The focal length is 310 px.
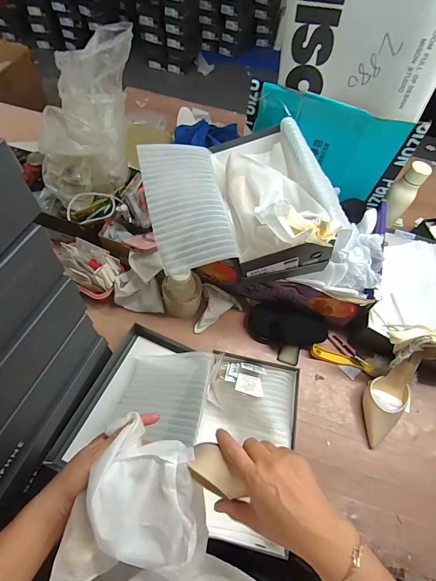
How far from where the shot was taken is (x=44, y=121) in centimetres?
69.6

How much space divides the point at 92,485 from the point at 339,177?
0.74 meters

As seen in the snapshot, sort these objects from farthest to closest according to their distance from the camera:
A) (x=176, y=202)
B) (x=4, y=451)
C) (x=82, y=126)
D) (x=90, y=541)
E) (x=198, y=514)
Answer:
1. (x=82, y=126)
2. (x=176, y=202)
3. (x=4, y=451)
4. (x=198, y=514)
5. (x=90, y=541)

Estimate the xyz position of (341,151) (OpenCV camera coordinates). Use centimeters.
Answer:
(27.0, -30.6, 69.0)

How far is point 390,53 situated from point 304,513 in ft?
2.26

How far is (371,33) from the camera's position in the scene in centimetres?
52.1

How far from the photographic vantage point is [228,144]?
70.3 centimetres

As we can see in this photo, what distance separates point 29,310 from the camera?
0.42 meters

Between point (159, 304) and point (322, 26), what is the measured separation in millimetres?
613

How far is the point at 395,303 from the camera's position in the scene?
76.5 centimetres

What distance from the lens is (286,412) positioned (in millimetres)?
591

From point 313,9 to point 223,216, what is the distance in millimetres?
371

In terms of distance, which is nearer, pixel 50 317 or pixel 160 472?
pixel 160 472

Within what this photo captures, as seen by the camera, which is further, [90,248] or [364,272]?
[90,248]

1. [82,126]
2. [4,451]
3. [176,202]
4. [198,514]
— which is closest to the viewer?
[198,514]

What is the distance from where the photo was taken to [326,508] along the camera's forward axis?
0.32m

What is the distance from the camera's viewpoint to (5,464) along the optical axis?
478 millimetres

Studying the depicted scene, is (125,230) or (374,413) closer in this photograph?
(374,413)

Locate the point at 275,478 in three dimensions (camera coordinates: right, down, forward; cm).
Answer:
(5.9, 19.6, 32.8)

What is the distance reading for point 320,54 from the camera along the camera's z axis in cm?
57.1

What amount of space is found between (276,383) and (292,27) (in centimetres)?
64.8

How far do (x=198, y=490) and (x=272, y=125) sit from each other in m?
0.71

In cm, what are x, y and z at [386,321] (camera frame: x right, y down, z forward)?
(39.8, 7.3, 74.1)
